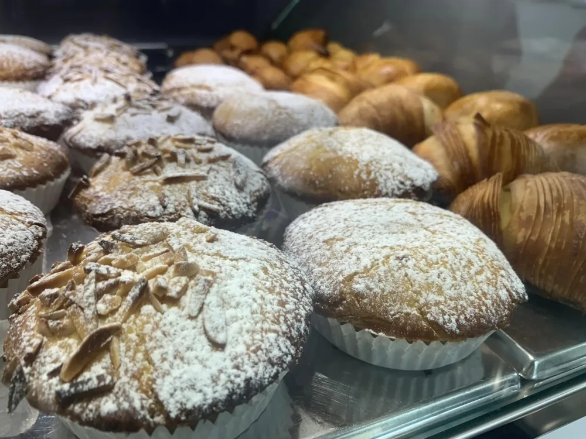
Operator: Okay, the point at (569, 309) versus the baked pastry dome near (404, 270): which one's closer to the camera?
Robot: the baked pastry dome near (404, 270)
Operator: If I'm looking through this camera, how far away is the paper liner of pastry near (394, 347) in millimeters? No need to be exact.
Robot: 233 mm
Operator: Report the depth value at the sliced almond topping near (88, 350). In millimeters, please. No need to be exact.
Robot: 188 mm
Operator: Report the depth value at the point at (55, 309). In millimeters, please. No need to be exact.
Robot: 200 mm
